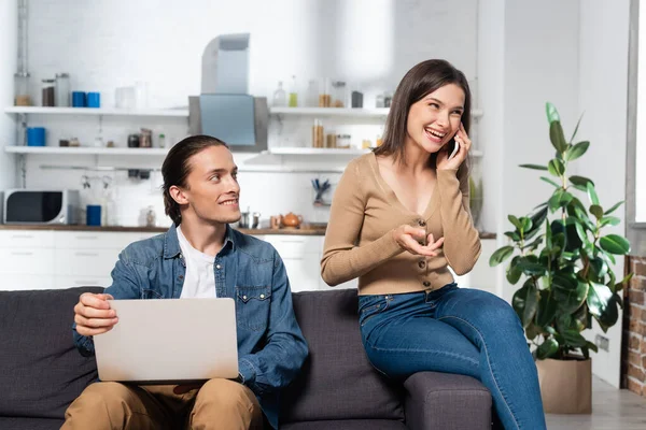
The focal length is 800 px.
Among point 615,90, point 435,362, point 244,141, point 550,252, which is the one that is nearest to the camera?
point 435,362

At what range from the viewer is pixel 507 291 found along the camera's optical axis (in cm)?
545

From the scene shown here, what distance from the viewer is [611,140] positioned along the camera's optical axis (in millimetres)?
4746

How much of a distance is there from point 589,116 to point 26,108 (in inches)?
163

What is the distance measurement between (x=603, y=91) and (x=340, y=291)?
10.5 feet

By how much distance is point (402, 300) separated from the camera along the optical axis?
7.44 feet

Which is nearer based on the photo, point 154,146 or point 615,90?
point 615,90

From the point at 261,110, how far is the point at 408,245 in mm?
4380

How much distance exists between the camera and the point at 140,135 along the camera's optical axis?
631cm

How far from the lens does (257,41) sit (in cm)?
652

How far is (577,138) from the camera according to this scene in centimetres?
544

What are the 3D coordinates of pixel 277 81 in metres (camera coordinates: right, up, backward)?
(-0.37, 1.09, -6.52)

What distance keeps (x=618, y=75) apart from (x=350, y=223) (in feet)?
9.87

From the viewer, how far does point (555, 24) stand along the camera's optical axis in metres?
5.54

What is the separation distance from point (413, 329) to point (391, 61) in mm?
4694

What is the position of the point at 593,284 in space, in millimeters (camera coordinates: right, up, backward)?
(1322, -339, -3914)

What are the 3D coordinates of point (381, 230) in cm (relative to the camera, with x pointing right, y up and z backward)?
(17, -4, -230)

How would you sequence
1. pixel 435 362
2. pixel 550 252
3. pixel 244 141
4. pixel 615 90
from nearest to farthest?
pixel 435 362, pixel 550 252, pixel 615 90, pixel 244 141

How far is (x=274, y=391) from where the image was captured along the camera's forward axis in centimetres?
210

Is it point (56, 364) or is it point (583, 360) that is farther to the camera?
point (583, 360)

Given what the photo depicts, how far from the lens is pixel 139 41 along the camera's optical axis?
6523 millimetres

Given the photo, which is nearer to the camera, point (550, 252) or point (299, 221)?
point (550, 252)

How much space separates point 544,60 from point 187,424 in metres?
4.31
